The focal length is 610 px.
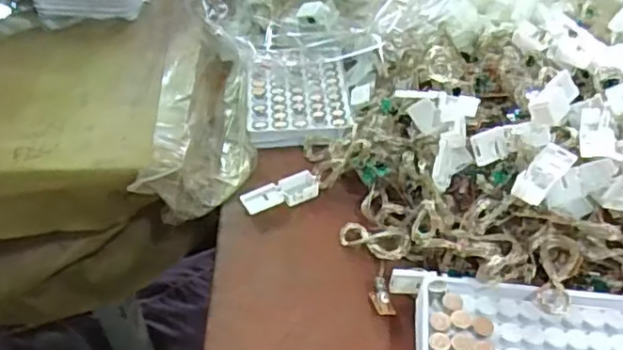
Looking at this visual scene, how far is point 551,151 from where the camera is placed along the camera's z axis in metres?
0.385

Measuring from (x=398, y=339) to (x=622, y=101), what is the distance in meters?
0.228

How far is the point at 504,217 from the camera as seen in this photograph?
1.223 ft

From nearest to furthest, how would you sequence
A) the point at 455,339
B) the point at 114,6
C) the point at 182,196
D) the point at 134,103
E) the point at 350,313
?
the point at 455,339 → the point at 350,313 → the point at 182,196 → the point at 134,103 → the point at 114,6

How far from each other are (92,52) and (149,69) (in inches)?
2.62

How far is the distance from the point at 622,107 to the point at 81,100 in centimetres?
40.1

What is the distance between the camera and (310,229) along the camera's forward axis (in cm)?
43.6

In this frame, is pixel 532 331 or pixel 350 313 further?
pixel 350 313

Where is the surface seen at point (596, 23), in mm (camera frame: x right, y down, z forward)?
(244, -129, 526)

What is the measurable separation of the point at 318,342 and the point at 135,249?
211mm

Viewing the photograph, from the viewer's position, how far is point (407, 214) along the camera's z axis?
40.8 centimetres

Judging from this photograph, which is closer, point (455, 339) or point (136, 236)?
point (455, 339)

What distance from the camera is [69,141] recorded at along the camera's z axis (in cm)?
44.9

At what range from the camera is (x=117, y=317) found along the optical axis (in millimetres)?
575

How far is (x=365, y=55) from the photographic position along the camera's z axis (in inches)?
21.97

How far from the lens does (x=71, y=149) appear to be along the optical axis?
442 millimetres

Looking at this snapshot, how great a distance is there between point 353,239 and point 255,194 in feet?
0.260

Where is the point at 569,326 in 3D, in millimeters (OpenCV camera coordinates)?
(141, 83, 336)

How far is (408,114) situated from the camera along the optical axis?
41.3cm

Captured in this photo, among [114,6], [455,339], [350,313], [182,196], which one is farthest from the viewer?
[114,6]

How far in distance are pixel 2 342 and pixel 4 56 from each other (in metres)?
0.422

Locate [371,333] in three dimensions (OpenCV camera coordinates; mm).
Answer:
(36, 96, 370)

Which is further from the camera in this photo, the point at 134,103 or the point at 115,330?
the point at 115,330
